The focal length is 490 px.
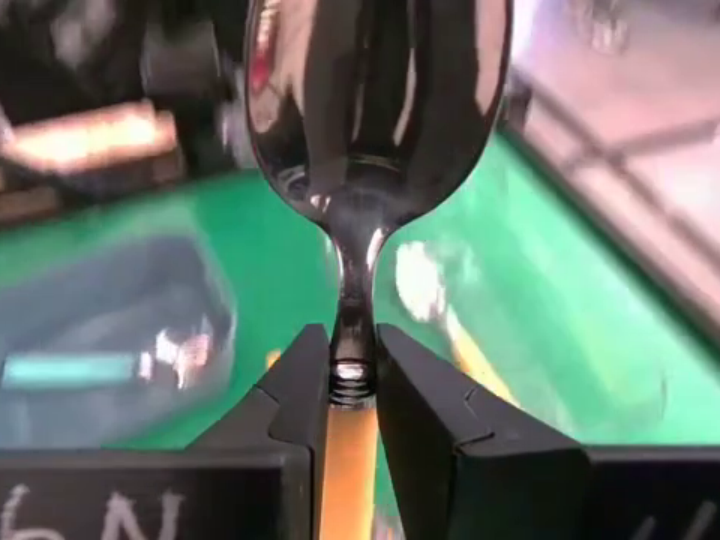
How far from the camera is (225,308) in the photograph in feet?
1.25

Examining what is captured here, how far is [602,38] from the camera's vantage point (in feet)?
8.38

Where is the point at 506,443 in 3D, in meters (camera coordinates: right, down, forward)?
(0.018, 0.021, 0.062)

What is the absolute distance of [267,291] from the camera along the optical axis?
1.526 ft

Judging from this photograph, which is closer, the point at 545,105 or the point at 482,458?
the point at 482,458

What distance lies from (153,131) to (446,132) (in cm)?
60.0

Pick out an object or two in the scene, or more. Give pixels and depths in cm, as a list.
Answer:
- orange-handled spoon (371, 104): 8.8 cm

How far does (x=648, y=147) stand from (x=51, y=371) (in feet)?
7.29

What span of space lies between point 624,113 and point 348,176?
244.5cm

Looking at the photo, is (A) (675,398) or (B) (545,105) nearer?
(A) (675,398)

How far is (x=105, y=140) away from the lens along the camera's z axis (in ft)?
1.94

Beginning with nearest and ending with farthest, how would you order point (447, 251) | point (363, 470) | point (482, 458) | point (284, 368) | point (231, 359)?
point (482, 458), point (284, 368), point (363, 470), point (231, 359), point (447, 251)

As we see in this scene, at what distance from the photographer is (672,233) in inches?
68.22

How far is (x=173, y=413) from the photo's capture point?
1.231 ft

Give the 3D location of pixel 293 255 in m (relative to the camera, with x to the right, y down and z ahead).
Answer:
(-0.069, -0.015, 0.496)

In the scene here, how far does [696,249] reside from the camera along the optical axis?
5.542ft

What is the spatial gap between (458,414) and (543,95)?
244.4cm

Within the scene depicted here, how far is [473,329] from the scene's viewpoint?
1.484ft
